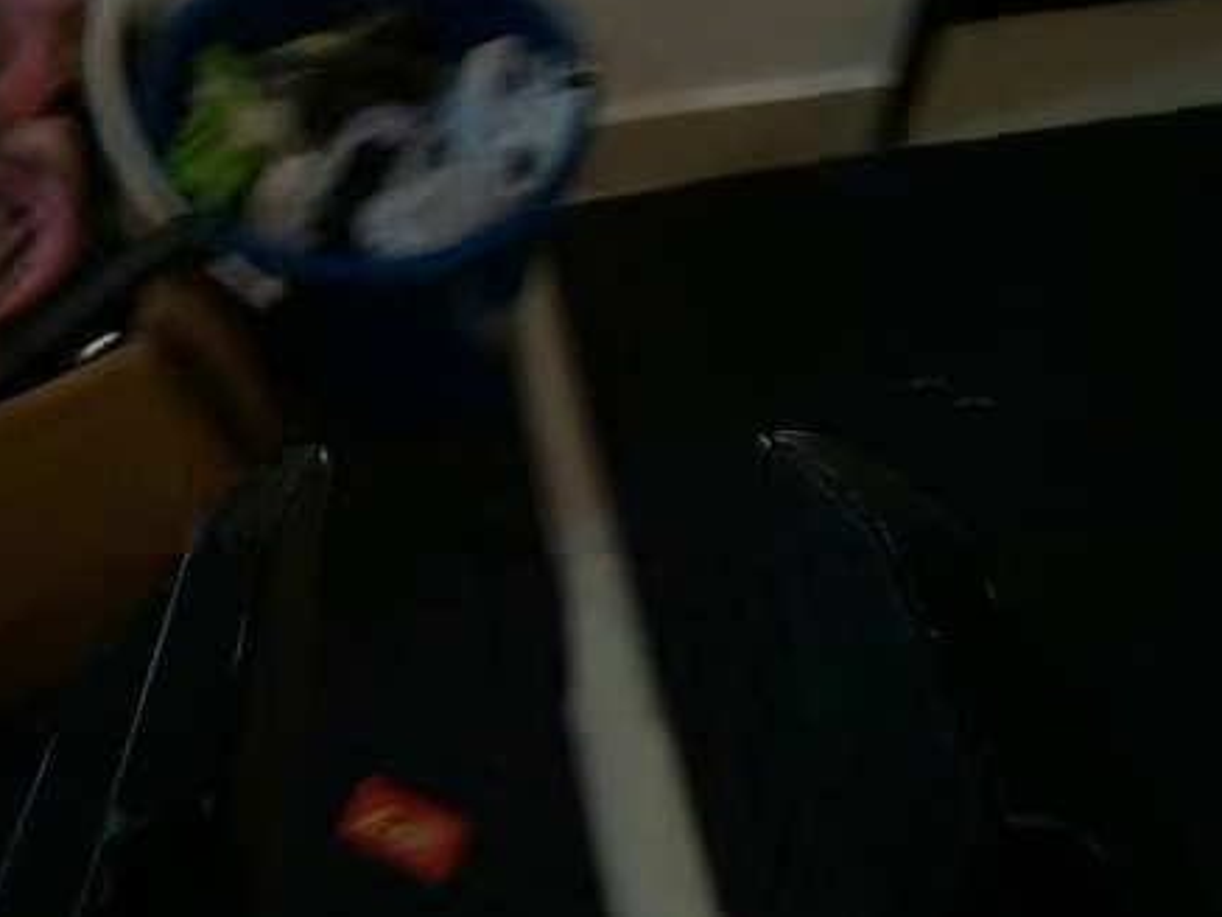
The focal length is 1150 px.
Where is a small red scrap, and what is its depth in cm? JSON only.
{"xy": [404, 828], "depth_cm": 76.1}
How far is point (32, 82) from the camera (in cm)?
68.9
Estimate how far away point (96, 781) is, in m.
0.067
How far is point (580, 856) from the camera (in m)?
0.744
